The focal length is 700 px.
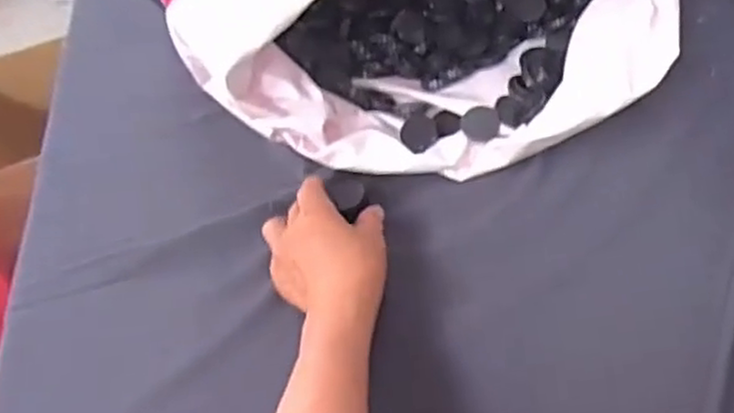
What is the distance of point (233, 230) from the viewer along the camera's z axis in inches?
25.65

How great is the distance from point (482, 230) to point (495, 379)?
0.128 meters

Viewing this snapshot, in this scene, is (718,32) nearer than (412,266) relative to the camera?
No

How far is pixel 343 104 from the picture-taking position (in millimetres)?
649

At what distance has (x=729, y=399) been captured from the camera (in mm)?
414

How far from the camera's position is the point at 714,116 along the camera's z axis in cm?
56.3

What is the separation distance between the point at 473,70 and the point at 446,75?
2.6 centimetres

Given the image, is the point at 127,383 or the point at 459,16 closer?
the point at 127,383

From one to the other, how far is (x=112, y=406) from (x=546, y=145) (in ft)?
1.245

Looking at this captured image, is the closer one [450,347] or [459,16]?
[450,347]

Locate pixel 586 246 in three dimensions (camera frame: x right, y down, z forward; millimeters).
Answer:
(175, 33, 536)

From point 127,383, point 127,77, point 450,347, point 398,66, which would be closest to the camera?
point 450,347

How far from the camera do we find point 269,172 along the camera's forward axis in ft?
3.086

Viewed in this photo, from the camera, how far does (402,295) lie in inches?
21.52

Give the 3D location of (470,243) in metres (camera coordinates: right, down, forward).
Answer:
(0.086, 0.029, 0.566)

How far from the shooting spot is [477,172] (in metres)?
0.601

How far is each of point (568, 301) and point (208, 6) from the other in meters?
0.362

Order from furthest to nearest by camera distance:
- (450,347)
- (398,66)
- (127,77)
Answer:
(127,77) → (398,66) → (450,347)

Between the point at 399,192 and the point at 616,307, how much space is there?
208 mm

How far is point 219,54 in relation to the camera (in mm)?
582

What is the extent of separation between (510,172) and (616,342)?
0.599 feet

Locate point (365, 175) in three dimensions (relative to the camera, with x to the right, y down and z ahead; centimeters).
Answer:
(0.3, -2.8, 61.9)

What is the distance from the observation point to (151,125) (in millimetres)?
913
